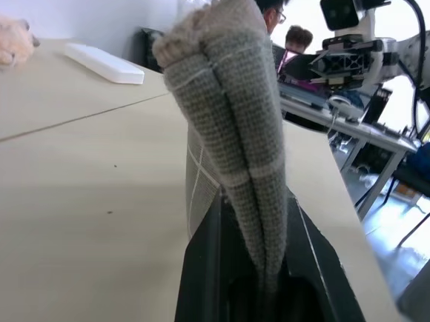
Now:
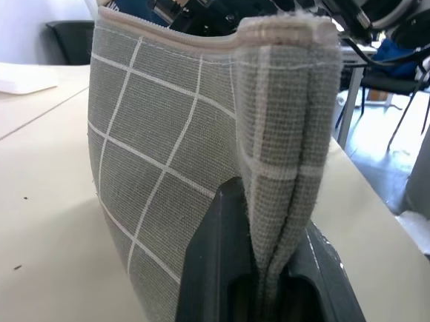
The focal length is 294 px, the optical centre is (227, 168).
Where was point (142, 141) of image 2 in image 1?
hidden
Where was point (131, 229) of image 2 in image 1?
hidden
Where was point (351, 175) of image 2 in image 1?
[365, 247]
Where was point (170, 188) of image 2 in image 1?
hidden
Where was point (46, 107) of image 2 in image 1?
[131, 100]
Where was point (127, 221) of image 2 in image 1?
hidden
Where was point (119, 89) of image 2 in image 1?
hidden
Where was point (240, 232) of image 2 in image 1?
on the gripper
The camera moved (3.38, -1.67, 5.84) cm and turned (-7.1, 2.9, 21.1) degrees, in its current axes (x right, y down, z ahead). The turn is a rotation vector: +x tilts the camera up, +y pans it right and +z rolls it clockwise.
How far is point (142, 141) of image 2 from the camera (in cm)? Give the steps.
Same point in image 1: hidden, so can't triangulate
Depth by eye ≈ 12.1 cm
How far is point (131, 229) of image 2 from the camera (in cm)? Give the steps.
Same point in image 1: hidden, so can't triangulate
Depth by eye ≈ 12.1 cm
